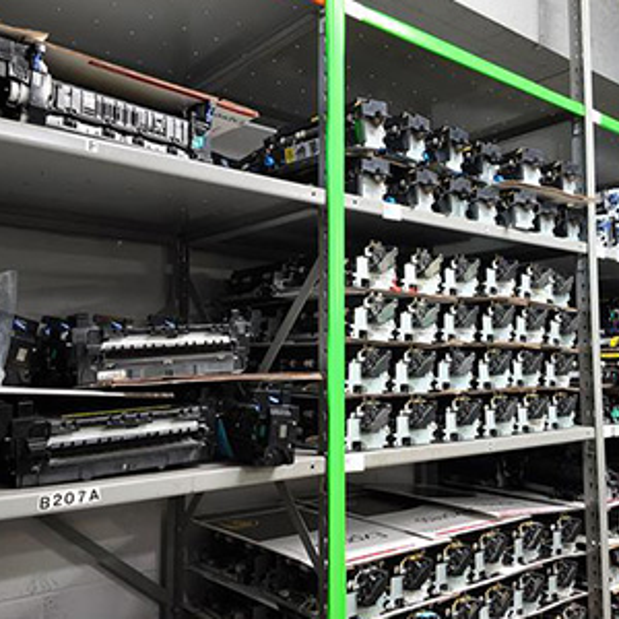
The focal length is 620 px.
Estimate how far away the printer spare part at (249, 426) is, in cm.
106.6
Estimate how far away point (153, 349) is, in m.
1.045
